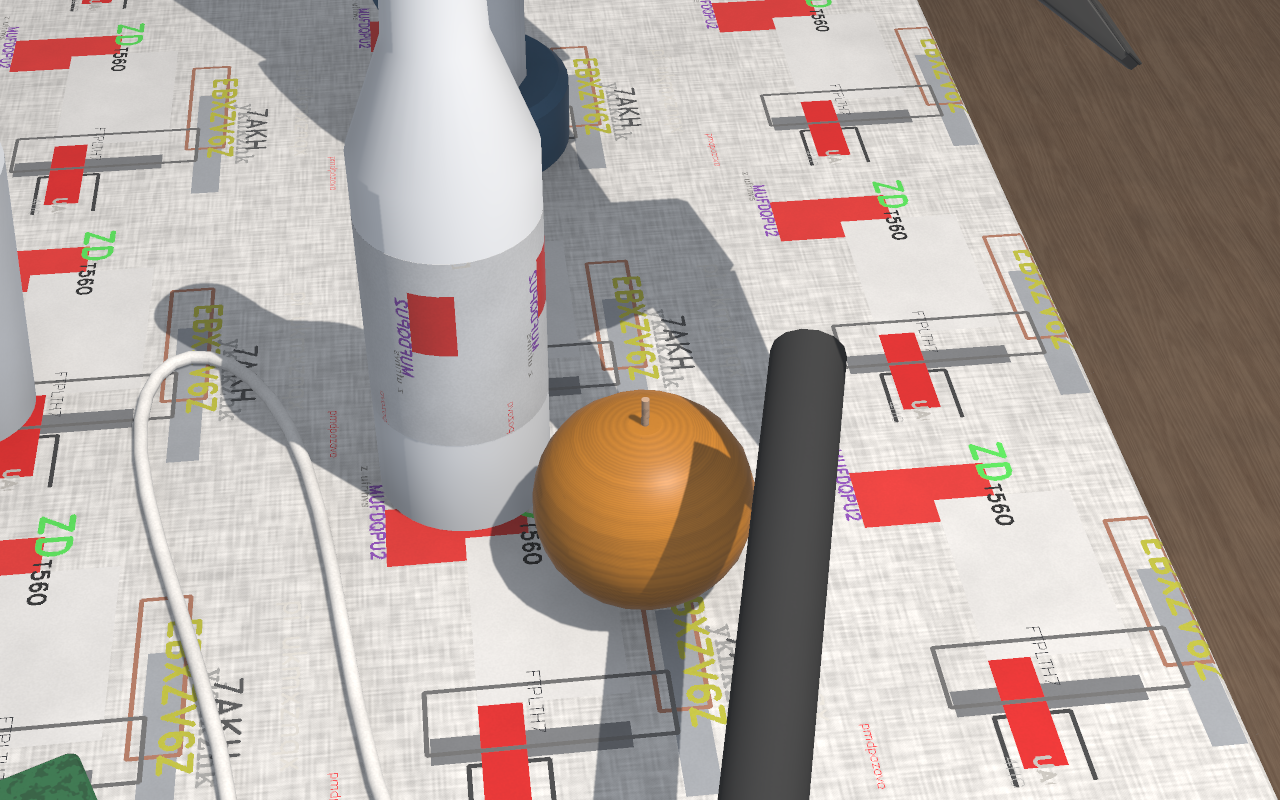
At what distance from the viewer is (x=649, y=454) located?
582 millimetres

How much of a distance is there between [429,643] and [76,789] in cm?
13.0

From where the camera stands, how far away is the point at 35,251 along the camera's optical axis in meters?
0.760

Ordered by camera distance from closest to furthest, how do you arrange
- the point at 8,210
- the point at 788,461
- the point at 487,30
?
1. the point at 788,461
2. the point at 487,30
3. the point at 8,210

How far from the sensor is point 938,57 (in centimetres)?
87.6

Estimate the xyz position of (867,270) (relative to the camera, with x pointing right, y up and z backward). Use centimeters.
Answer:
(9.1, 5.2, -75.6)

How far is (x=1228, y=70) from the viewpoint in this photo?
2.389 metres

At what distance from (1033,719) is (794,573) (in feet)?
0.475

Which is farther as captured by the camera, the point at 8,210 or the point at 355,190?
the point at 8,210

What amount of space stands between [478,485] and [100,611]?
0.425ft

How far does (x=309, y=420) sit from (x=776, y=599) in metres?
0.263

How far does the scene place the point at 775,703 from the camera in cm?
46.1

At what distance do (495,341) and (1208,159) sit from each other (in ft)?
5.961

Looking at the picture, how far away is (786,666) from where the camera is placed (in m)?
0.467

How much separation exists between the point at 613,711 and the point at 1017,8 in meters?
2.068

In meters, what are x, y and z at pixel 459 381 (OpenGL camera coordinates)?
(-0.057, 0.006, -0.601)

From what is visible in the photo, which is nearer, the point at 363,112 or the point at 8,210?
the point at 363,112

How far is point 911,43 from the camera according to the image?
2.902ft

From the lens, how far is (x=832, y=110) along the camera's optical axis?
2.762ft

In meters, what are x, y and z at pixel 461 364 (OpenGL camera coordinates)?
(-0.056, 0.011, -0.596)

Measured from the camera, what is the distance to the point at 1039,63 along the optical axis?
7.864 feet

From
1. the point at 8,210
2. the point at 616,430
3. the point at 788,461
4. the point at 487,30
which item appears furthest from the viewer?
the point at 8,210
